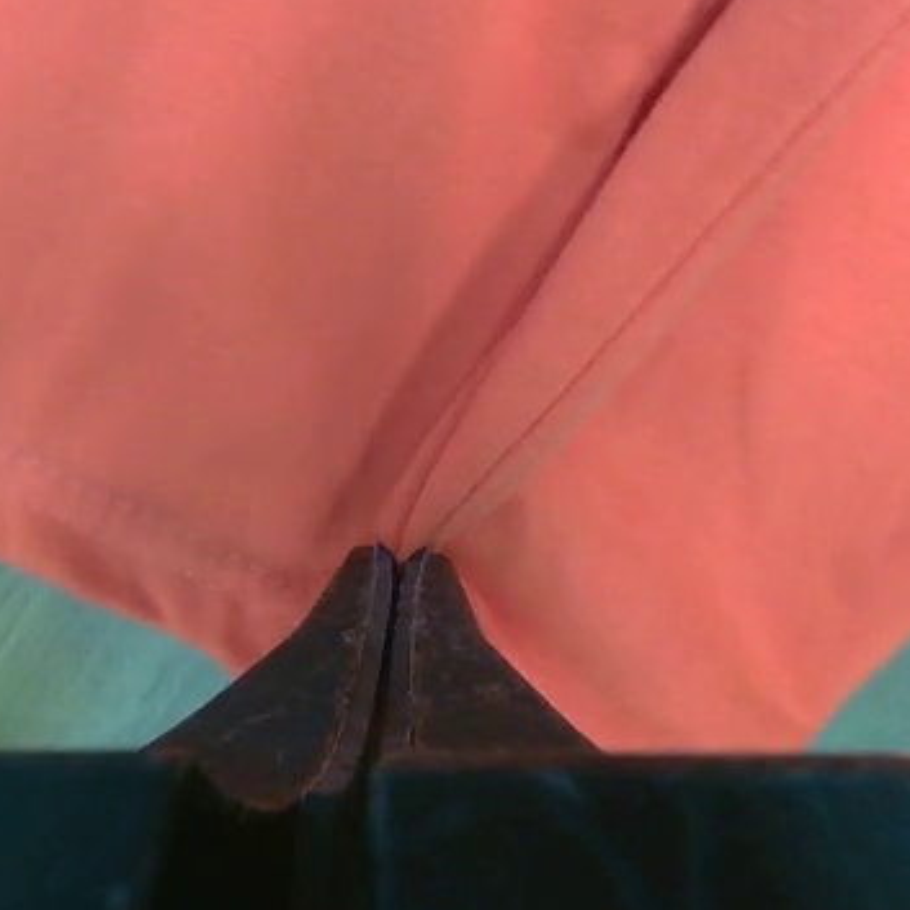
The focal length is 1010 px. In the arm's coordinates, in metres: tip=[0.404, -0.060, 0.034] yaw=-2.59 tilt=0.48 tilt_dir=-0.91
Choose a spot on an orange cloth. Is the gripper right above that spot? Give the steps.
Orange cloth: at (679, 222)
Spot straight below the gripper: (408, 540)
Error right in the picture: about 0.038 m
Error up in the picture: about 0.049 m
Picture right, in the arm's axes = (cos(yaw), sin(yaw)) = (cos(-2.59), sin(-2.59)) = (-0.852, -0.524)
Picture up, in the arm's axes = (-sin(yaw), cos(yaw)) = (0.524, -0.852)
Move = error right * picture right + error up * picture up = 0.038 * (-0.852, -0.524) + 0.049 * (0.524, -0.852) = (-0.007, -0.062) m
New position = tip + move = (0.404, -0.060) + (-0.007, -0.062) = (0.397, -0.122) m
Distance to move = sqrt((-0.007)^2 + (-0.062)^2) = 0.062 m
Lined up (within 0.02 m)? 0.062 >= 0.02, so no
